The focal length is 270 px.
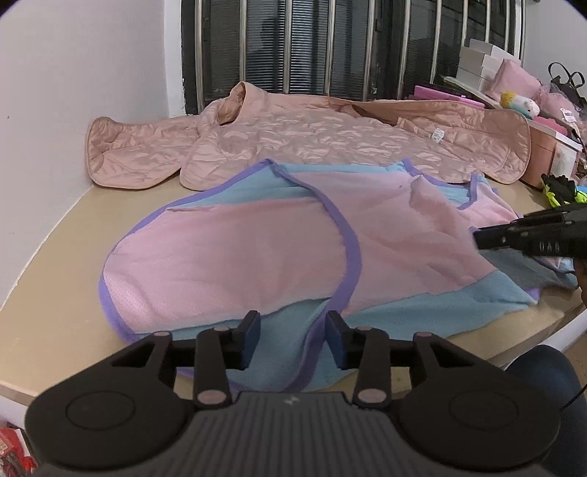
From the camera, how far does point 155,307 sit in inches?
7.12

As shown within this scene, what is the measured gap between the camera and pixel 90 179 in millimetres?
357

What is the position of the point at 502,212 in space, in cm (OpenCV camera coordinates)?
(30.1, -5.4, 30.6)

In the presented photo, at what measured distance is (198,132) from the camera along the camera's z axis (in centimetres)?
47.9

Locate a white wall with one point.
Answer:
[73, 73]

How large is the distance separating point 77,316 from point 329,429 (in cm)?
21.8

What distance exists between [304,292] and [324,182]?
182mm

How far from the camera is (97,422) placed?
4.0cm

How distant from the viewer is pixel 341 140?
0.50 m

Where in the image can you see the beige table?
[55,294]

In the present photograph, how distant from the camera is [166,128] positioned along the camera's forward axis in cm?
54.9

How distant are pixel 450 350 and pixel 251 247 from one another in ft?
0.62

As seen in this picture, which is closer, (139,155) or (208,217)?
(208,217)

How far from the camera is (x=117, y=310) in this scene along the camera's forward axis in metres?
0.17

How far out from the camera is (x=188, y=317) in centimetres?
17.6

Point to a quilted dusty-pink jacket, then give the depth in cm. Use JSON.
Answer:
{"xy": [312, 136], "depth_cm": 51.1}

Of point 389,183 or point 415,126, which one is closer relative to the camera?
point 389,183

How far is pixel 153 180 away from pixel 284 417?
1.226 feet

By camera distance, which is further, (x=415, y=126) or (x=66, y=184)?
(x=415, y=126)

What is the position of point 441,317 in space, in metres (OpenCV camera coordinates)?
(0.107, 0.049, 0.174)
